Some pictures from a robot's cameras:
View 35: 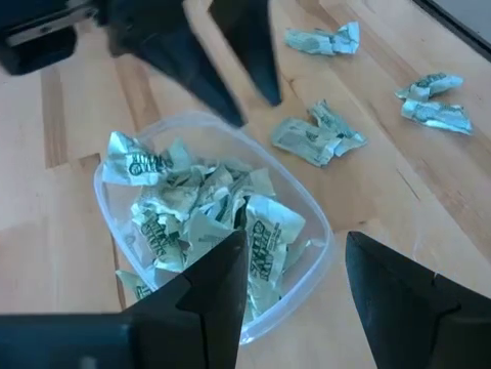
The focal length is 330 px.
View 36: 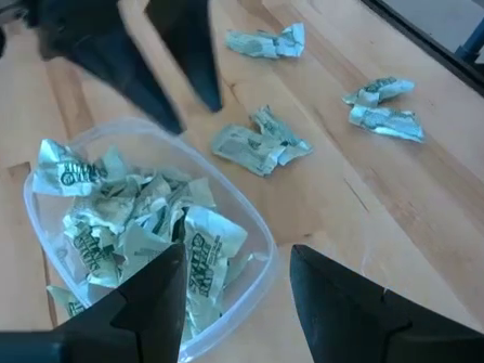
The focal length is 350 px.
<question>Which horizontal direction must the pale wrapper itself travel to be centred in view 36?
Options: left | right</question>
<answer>left</answer>
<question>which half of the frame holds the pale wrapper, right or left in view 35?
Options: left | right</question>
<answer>right</answer>
